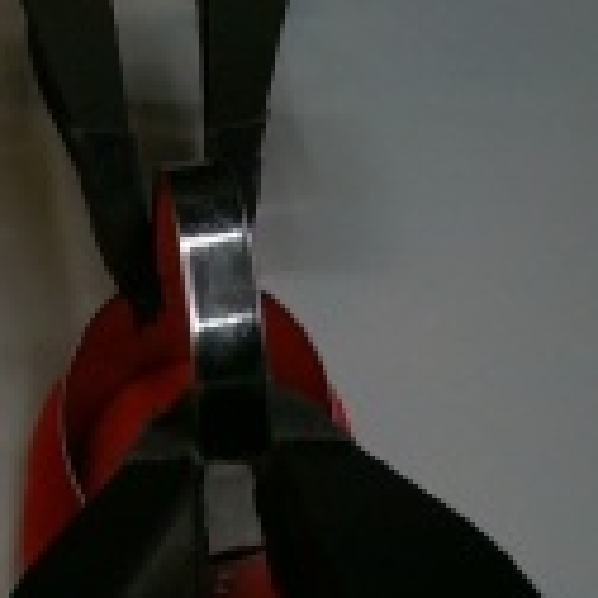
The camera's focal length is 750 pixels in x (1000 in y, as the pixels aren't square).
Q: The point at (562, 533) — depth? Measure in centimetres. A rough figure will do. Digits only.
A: 19
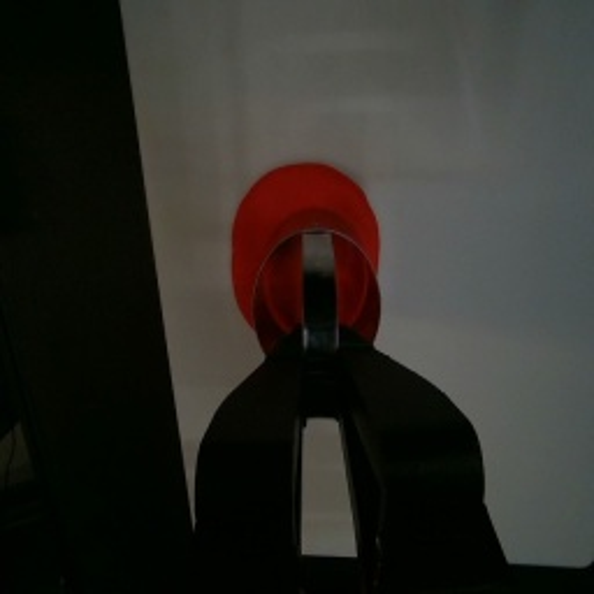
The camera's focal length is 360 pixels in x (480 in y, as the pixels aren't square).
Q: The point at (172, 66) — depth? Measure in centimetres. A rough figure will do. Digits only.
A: 19
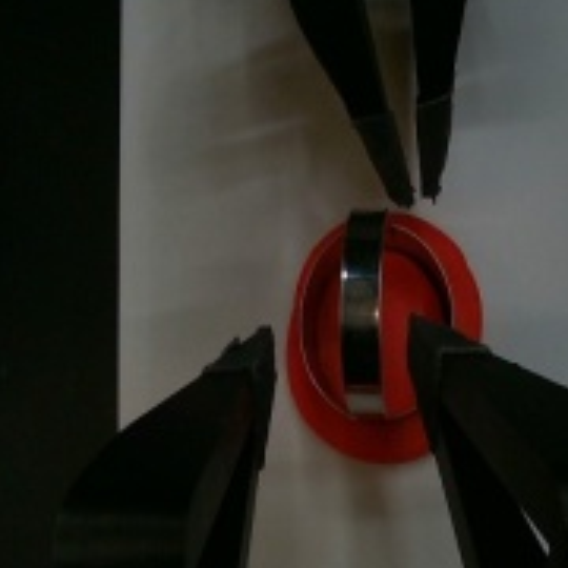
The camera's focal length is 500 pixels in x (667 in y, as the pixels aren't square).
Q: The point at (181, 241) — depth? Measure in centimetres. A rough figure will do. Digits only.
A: 25
